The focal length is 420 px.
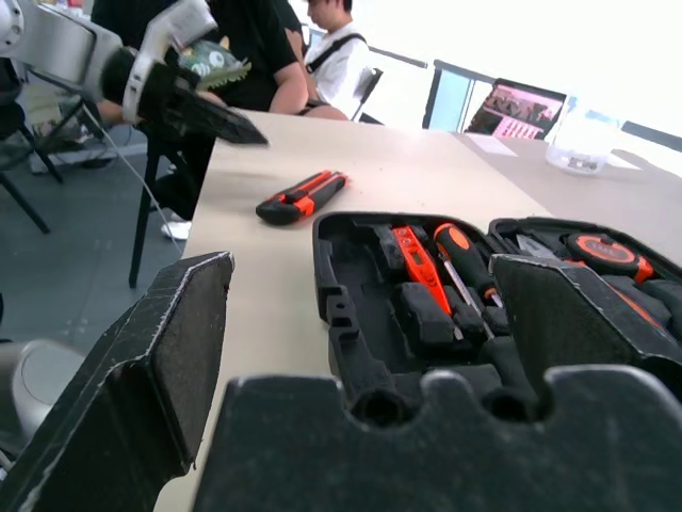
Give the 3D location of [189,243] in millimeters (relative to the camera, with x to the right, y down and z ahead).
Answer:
(-113, -6, 316)

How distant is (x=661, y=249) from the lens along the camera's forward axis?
0.439 m

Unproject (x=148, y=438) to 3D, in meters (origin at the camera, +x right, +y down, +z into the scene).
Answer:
(-0.028, 0.027, 0.060)

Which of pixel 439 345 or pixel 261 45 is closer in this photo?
pixel 439 345

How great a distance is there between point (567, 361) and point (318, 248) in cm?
21.3

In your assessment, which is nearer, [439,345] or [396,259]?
[439,345]

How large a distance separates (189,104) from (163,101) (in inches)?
0.85

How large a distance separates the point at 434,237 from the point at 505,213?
0.157m

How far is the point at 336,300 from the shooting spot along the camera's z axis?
0.773ft

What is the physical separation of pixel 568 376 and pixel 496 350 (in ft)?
0.618

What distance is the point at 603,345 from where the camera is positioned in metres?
0.063

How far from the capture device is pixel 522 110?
41.22 inches

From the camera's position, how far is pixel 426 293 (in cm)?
26.0

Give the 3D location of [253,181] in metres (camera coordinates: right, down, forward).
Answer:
(-0.087, -0.071, 0.427)

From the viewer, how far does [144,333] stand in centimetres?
6.1

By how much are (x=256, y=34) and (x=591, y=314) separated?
1.159 metres

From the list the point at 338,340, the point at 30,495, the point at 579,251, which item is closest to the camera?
the point at 30,495

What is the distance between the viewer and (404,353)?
0.779 feet

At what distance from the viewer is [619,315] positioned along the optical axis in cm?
6.3

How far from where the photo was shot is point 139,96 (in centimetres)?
36.5

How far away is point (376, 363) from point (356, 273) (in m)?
0.100

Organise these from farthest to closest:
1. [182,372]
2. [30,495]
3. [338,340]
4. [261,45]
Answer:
1. [261,45]
2. [338,340]
3. [182,372]
4. [30,495]

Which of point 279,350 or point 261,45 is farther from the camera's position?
point 261,45
